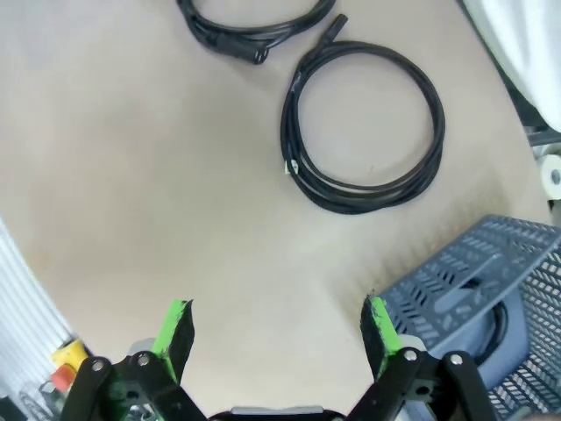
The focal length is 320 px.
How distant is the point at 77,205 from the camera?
290mm

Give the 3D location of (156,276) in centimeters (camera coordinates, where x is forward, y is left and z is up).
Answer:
(30.9, 12.9, -6.2)

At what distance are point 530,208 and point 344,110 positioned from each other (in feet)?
0.901

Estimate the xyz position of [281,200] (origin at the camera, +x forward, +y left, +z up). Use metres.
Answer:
(0.300, -0.001, 0.016)

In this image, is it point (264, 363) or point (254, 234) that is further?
point (264, 363)

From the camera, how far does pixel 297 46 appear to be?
0.272m

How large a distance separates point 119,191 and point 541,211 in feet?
1.661

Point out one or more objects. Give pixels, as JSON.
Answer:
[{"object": "black cord", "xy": [500, 320]}]

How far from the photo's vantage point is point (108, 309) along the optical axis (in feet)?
1.032

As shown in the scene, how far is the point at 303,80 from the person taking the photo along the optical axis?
0.269 metres

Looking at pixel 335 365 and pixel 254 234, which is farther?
pixel 335 365

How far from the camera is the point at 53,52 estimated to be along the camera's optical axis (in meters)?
0.254

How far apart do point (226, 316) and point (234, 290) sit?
0.104ft

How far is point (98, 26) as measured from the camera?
254 mm

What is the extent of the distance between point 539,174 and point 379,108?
0.242m

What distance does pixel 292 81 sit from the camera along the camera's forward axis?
27.0 cm

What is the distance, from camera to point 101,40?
25.8cm

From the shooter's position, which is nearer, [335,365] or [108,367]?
[108,367]
